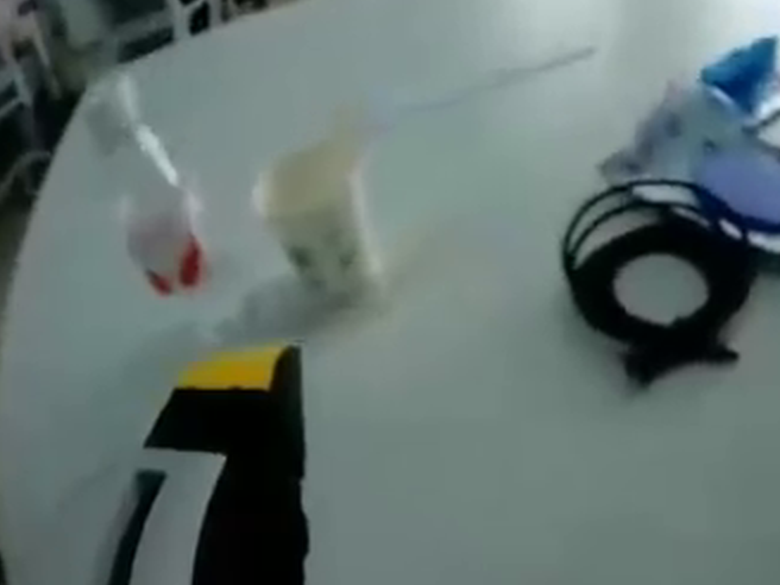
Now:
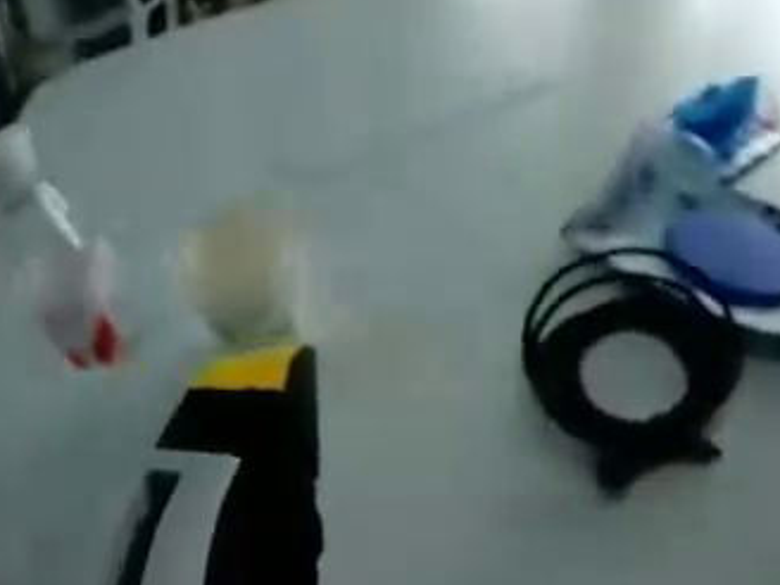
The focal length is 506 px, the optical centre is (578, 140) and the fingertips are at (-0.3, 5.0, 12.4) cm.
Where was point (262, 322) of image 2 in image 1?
[333, 247]
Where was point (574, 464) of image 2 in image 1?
[606, 358]
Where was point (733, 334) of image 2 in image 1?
[750, 253]
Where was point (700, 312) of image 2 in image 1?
[720, 236]
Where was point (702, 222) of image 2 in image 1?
[724, 163]
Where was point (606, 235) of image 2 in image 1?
[637, 173]
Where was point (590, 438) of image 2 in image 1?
[622, 337]
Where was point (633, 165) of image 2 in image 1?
[662, 117]
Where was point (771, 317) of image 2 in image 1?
out of view
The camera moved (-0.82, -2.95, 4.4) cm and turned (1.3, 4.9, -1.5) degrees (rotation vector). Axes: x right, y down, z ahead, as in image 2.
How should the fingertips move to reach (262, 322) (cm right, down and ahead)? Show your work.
In image 1: (333, 247)
Lens distortion: too large to triangulate
Depth by eye ≈ 19.9 cm
Right of the camera ≈ -15.4 cm
Down from the camera ≈ 8.8 cm
From the fingertips = (right, down, depth) − fingertips = (-15.4, 8.8, 19.9) − (-0.3, 5.0, 12.4) = (-15.1, 3.8, 7.5) cm
Would closing now pinch that exact spot? no
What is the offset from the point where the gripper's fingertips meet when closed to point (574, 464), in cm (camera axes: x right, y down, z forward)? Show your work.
In image 1: (606, 358)
Lens distortion: too large to triangulate
Depth by eye ≈ 20.4 cm
Right of the camera ≈ -0.2 cm
Down from the camera ≈ 15.4 cm
From the fingertips = (right, down, depth) − fingertips = (-0.2, 15.4, 20.4) − (-0.3, 5.0, 12.4) = (0.1, 10.4, 8.0) cm
Would closing now pinch that exact spot? no
